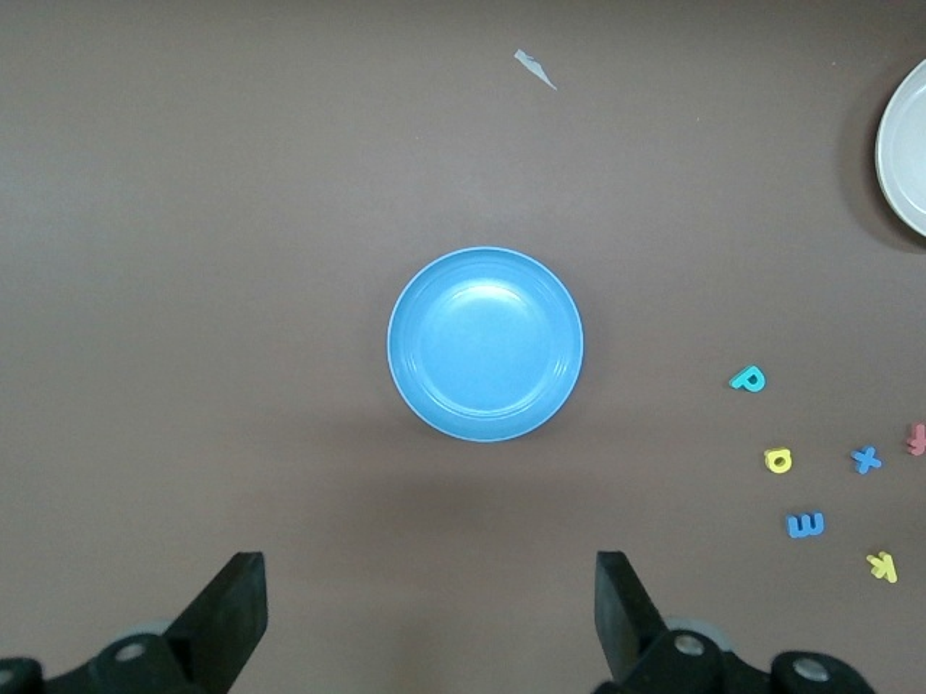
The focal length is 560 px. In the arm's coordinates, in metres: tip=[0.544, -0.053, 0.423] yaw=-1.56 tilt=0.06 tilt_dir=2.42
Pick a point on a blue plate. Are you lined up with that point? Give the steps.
Blue plate: pixel (483, 343)
Spot straight below the gripper: (474, 358)
Error right in the picture: about 0.010 m
Error up in the picture: about 0.016 m
Picture right, in the arm's axes = (cos(yaw), sin(yaw)) = (cos(-1.56), sin(-1.56)) = (0.011, -1.000)
Picture up, in the arm's axes = (-sin(yaw), cos(yaw)) = (1.000, 0.011)
Move = error right * picture right + error up * picture up = 0.010 * (0.011, -1.000) + 0.016 * (1.000, 0.011) = (0.016, -0.010) m
New position = tip + move = (0.544, -0.053) + (0.016, -0.010) = (0.560, -0.063) m
Distance to move = sqrt(0.016^2 + (-0.010)^2) = 0.019 m
Lined up (within 0.02 m)? 0.019 < 0.02, so yes
